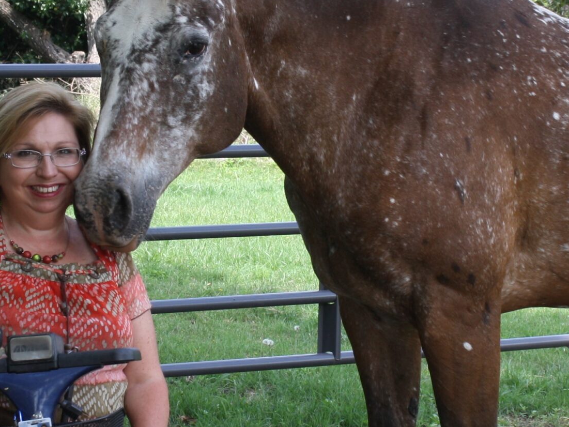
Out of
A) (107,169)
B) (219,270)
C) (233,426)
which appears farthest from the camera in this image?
(219,270)

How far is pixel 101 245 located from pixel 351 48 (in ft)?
2.58

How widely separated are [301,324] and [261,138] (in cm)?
355

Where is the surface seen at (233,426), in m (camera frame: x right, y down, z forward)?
(-0.21, 0.89, 4.63)

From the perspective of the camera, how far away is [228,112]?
251 cm

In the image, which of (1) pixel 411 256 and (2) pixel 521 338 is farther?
(2) pixel 521 338

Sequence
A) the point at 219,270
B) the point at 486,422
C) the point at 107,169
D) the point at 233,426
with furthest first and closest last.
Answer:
the point at 219,270
the point at 233,426
the point at 486,422
the point at 107,169

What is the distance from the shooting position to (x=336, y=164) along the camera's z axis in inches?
104

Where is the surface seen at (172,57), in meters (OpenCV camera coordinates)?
(-0.23, -0.33, 2.42)

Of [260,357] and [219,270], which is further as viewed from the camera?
[219,270]

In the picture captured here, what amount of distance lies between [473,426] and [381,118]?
0.79 meters

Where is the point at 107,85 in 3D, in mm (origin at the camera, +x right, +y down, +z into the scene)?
(-373, -270, 2436)

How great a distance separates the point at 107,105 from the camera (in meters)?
2.38

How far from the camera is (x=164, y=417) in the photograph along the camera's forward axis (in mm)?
2318

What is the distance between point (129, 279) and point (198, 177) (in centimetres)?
783

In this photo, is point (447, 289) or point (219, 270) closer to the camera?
point (447, 289)

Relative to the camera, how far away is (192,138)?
2449 mm

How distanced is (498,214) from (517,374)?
289 centimetres

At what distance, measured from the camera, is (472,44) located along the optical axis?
9.12 feet

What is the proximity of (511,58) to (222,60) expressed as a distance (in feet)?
2.55

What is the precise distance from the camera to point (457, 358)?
2.67 meters

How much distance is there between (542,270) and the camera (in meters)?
2.88

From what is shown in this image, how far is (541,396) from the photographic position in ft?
16.8
